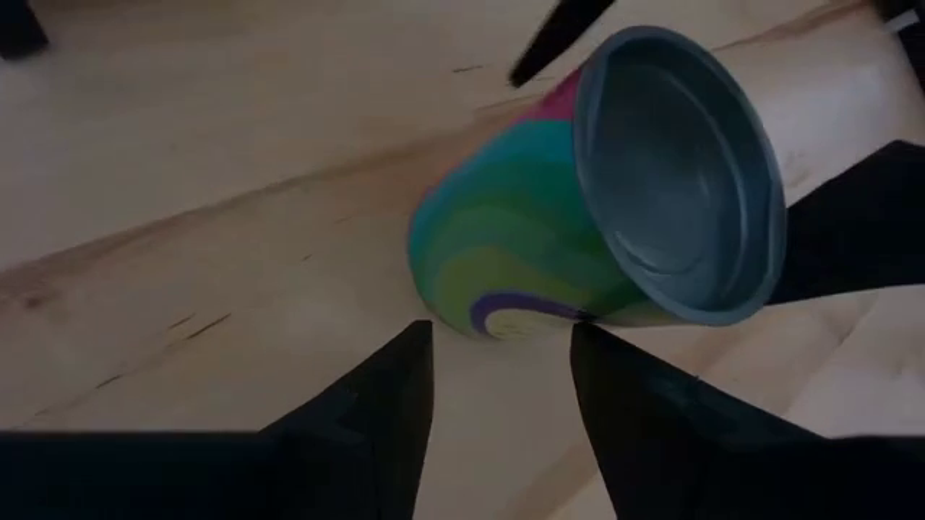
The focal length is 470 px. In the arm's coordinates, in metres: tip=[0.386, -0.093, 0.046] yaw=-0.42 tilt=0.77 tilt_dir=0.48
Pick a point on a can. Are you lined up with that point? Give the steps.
Can: at (604, 221)
Going straight down, the gripper lands at: (420, 353)
Gap right in the picture ≈ -0.005 m (measured in the arm's xy plane; from this camera angle, the point appears right of the landing spot)
Gap up in the picture ≈ 0.020 m
Picture right, in the arm's axes = (cos(yaw), sin(yaw)) = (cos(-0.42), sin(-0.42)) = (0.913, -0.408)
Picture up, in the arm's axes = (-sin(yaw), cos(yaw)) = (0.408, 0.913)
Move = gap right · picture right + gap up · picture up = -0.005 · (0.913, -0.408) + 0.020 · (0.408, 0.913) = (0.004, 0.020) m
Goal = tip + move = (0.386, -0.093) + (0.004, 0.020) = (0.390, -0.073) m
Length of the move = √(0.004² + 0.020²) = 0.02040 m
Lined up (within 0.02 m)? 0.02040 ≥ 0.02, so no
